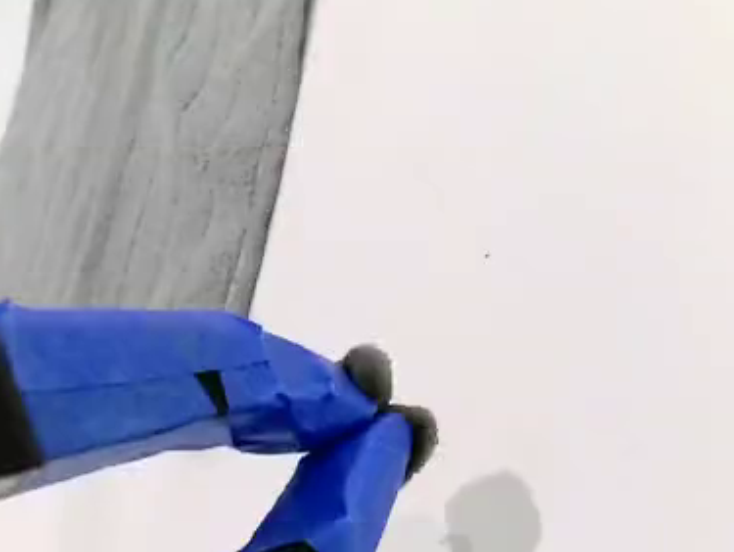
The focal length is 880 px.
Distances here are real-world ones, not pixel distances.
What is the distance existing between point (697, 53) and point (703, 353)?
3.4 cm

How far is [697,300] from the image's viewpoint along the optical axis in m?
0.09

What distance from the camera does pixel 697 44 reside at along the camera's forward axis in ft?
0.31

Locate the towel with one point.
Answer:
(157, 120)

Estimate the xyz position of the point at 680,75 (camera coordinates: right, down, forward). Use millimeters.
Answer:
(35, -22, 96)

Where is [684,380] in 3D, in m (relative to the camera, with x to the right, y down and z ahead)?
(0.031, 0.010, 0.084)

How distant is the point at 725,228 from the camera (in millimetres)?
86

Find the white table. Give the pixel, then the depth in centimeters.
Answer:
(658,455), 8.3 centimeters

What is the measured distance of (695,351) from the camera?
84 millimetres

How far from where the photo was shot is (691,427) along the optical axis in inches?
3.22

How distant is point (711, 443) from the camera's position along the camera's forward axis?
0.262 ft

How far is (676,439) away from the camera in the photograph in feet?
0.27

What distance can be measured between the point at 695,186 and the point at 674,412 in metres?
0.02

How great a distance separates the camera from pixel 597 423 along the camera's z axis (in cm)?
9.0
